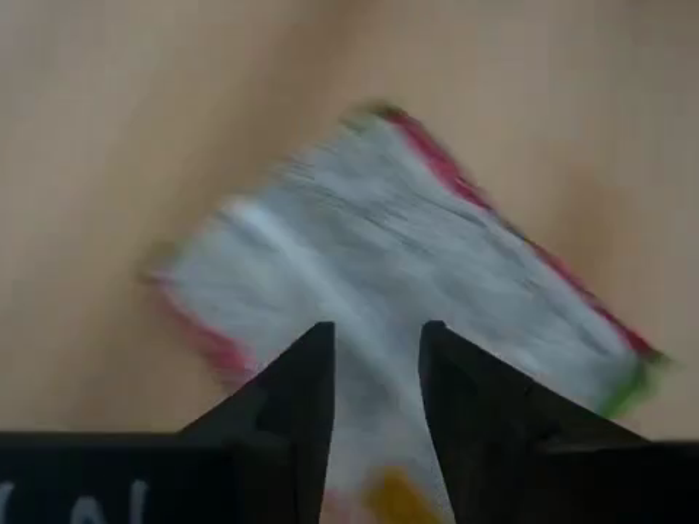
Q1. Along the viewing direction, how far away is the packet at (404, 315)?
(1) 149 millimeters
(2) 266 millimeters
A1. (1)

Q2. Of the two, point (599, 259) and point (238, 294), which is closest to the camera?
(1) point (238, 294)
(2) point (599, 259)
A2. (1)

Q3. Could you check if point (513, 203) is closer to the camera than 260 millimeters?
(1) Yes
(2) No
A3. (1)

